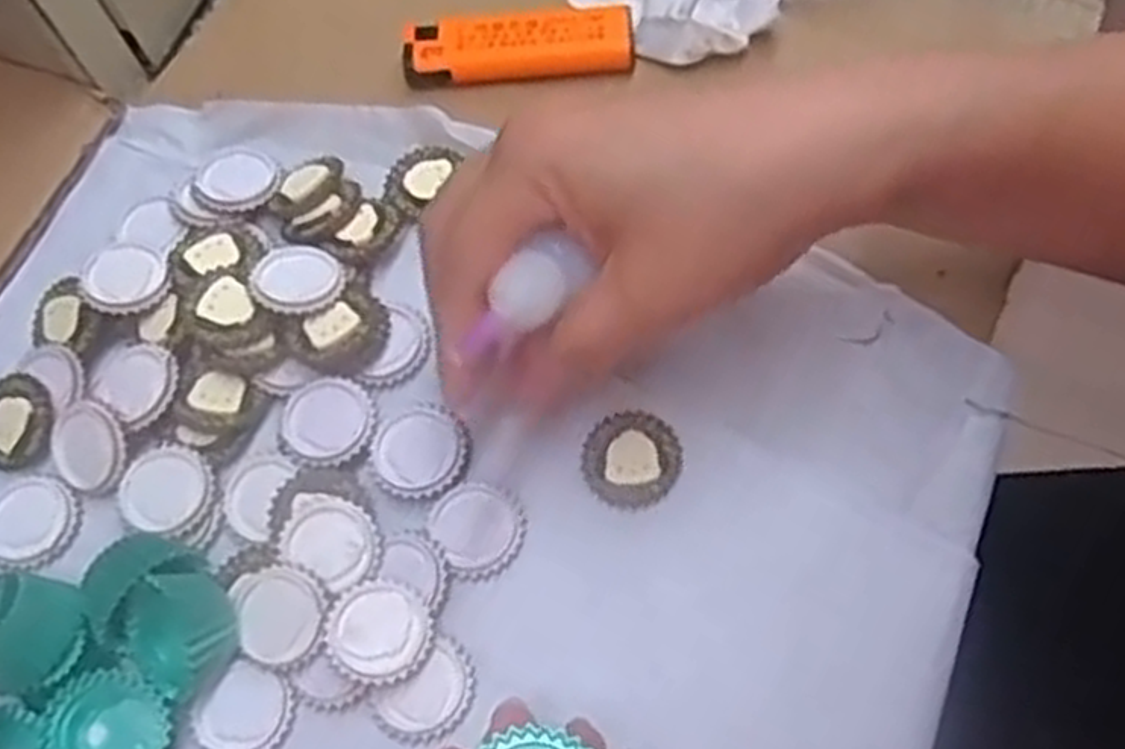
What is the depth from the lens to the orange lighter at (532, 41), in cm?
41.4
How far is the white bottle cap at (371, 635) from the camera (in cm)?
31.6
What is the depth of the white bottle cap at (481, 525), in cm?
33.5
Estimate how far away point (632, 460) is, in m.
0.338
